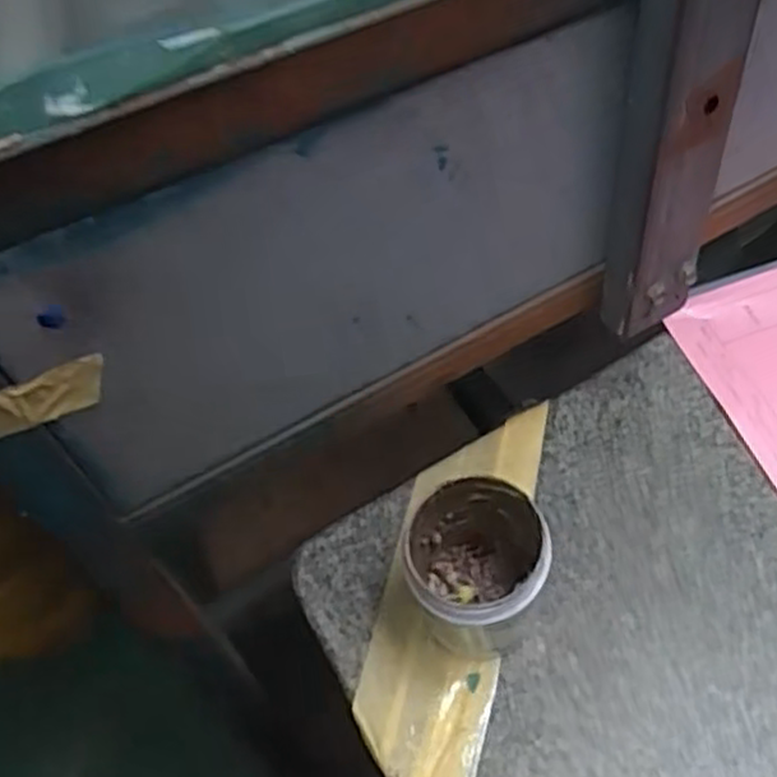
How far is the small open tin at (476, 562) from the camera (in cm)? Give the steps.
Edge pixels: (472, 475), (472, 631)
Physical size ≈ 6.3 cm
Apparent size = 631 − 475 = 156 px
Focal length ≈ 840 px
Depth = focal length × physical size / apparent size = 840 × 6.3 / 156 = 33.9 cm
